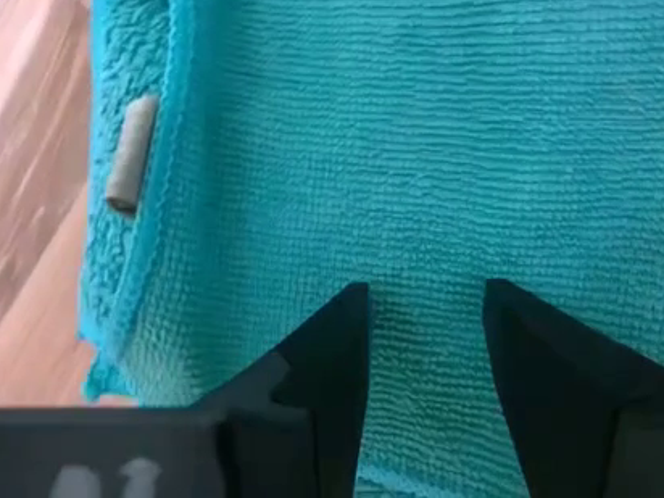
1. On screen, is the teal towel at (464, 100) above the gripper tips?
yes
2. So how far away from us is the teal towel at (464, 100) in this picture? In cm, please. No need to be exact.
12 centimeters
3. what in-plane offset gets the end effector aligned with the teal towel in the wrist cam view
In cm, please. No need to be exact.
right 1 centimeter / up 4 centimeters
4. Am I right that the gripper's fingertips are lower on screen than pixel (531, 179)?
yes
